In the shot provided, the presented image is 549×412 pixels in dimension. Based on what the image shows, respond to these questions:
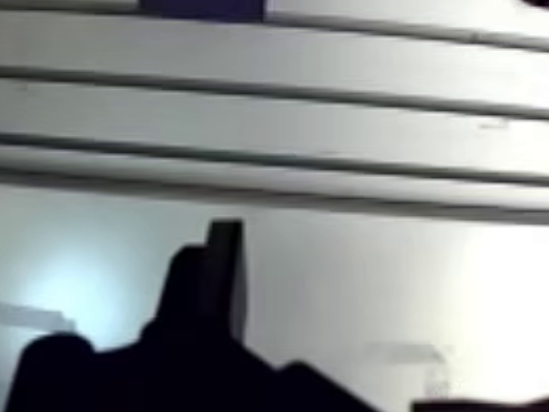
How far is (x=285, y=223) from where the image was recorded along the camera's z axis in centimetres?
57.7

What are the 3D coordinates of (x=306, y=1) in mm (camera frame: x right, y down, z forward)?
(21, -135, 521)

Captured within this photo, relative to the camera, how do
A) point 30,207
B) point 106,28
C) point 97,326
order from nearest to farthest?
1. point 106,28
2. point 30,207
3. point 97,326

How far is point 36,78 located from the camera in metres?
0.550

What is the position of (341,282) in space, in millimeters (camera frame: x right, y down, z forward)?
(50, 57, 596)

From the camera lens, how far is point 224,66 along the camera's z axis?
540 millimetres

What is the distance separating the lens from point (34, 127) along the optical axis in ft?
1.842

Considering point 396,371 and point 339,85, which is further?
point 396,371

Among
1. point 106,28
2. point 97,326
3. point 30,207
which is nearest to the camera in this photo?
point 106,28

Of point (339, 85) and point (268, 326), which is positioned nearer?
point (339, 85)

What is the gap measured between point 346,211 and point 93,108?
0.631 feet

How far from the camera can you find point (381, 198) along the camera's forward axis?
0.578 metres

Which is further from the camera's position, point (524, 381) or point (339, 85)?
point (524, 381)

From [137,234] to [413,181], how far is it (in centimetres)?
20.2

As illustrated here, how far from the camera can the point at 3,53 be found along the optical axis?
539 millimetres

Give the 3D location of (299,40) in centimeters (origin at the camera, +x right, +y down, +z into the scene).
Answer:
(1.7, -11.0, 53.2)

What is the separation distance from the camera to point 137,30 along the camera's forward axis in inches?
20.92

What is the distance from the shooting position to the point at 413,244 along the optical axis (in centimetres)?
58.2

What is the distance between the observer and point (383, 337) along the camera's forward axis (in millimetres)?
614

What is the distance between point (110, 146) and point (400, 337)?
0.859 feet

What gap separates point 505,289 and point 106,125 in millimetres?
320

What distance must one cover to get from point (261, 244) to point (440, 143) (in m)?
0.148

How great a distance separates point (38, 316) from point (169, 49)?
0.788 feet
